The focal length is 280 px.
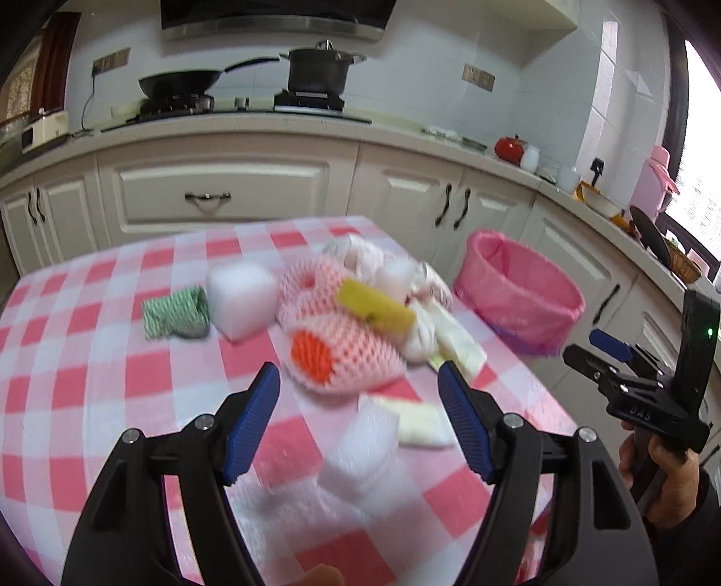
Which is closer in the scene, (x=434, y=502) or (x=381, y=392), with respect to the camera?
(x=434, y=502)

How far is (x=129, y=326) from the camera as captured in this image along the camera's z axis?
24.9 cm

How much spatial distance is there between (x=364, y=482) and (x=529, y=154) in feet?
3.849

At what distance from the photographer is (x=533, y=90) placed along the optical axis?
2.743ft

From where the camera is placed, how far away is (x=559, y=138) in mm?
780

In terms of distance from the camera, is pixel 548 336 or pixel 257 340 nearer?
pixel 257 340

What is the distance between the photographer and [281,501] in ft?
0.539

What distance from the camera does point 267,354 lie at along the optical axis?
273mm

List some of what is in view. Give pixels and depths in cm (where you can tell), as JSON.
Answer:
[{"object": "white foam block", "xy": [241, 297], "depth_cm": 24.3}, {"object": "stove", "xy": [309, 102], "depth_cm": 67.3}, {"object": "pink foam net", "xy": [346, 356]}, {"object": "red-and-white checked table", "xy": [90, 361]}, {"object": "yellow sponge", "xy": [374, 306], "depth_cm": 22.2}]

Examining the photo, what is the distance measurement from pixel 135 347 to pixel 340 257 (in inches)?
10.91

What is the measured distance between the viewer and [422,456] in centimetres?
21.6

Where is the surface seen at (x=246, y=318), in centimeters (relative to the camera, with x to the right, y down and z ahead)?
(-11.2, 2.1, 26.1)

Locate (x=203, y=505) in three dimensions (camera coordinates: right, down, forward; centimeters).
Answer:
(-3.8, 5.0, 4.5)

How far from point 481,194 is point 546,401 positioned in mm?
636

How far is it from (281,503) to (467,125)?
146.7 cm

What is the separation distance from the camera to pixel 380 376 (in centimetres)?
23.6

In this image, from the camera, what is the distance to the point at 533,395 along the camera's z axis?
289mm
